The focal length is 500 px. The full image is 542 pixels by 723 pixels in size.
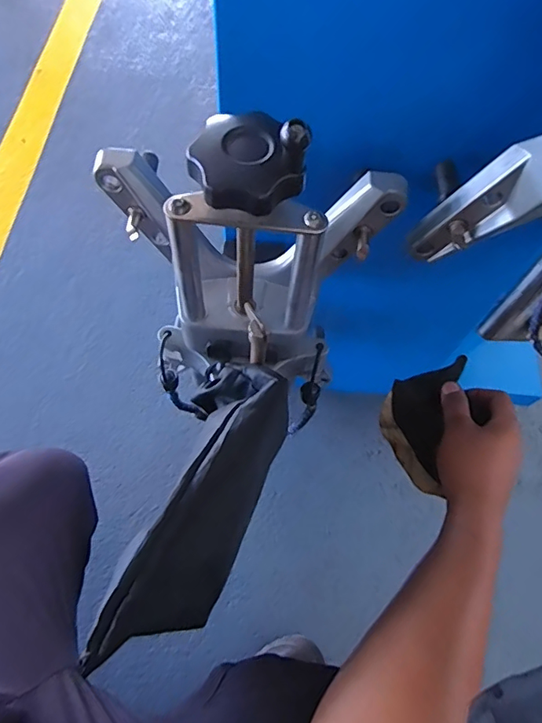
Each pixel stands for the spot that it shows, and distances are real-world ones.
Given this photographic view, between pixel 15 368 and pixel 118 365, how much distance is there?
207 millimetres

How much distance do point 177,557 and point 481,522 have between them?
0.789 feet

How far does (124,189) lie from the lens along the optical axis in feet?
1.307

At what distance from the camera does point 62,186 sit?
120.6 cm

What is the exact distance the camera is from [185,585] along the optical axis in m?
0.411

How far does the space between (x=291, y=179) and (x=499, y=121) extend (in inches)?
8.65

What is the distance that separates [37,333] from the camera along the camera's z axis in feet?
3.433

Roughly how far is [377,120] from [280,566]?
711 millimetres

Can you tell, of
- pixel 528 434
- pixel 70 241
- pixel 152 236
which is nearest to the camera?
pixel 152 236

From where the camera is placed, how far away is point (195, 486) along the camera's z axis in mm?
370

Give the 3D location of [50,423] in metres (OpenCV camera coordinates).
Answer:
(-0.425, 0.119, 0.967)

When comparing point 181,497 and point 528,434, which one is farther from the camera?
point 528,434

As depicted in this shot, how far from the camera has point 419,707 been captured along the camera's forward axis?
31.4 cm

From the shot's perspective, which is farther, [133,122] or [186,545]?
[133,122]

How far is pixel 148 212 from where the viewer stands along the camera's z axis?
0.419m

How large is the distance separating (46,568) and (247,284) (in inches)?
15.57

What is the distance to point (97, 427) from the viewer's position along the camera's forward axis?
96.5 centimetres

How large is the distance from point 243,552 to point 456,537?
55.2 centimetres

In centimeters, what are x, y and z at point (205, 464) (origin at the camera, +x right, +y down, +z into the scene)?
(-4.9, 7.8, 37.6)

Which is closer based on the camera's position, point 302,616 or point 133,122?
point 302,616

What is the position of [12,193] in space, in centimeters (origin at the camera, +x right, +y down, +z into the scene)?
(-61.8, -40.2, 120.0)

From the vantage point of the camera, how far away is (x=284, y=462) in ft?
3.004

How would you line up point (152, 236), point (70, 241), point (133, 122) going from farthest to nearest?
point (133, 122) > point (70, 241) > point (152, 236)
